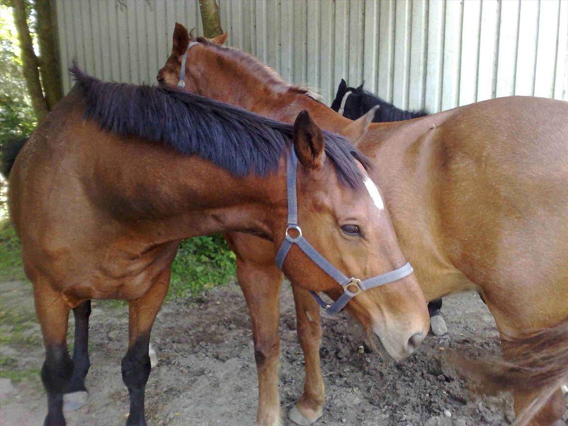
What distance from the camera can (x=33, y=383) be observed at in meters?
3.06

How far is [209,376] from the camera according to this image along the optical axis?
124 inches

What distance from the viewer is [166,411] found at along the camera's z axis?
2.78 m

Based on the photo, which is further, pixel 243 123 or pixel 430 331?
pixel 430 331

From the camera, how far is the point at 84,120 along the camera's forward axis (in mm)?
2000

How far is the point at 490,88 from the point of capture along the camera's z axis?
16.0ft

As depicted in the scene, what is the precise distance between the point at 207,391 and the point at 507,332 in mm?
1948

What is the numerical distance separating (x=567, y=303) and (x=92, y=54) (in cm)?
766

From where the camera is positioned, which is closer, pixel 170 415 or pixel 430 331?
pixel 170 415

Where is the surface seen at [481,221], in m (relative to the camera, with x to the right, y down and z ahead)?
(0.88, 0.04, 1.96)

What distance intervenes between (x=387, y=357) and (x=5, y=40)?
8.10m

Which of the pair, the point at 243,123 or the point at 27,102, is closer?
the point at 243,123

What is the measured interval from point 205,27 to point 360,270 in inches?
173

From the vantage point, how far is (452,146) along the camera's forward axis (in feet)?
6.82

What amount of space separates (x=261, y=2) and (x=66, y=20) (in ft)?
12.5

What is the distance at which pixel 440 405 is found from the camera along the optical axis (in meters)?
2.78

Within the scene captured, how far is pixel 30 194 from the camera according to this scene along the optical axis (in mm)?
2092

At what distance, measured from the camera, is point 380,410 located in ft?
9.07

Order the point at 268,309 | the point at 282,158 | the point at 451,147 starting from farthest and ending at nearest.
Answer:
the point at 268,309, the point at 451,147, the point at 282,158

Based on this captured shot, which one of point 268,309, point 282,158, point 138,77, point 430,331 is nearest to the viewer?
point 282,158

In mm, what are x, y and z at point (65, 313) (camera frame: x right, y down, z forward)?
(-1130, 520, 2264)

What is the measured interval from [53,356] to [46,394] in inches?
27.4

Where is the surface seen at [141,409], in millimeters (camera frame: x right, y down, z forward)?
(-832, 1146, 2551)
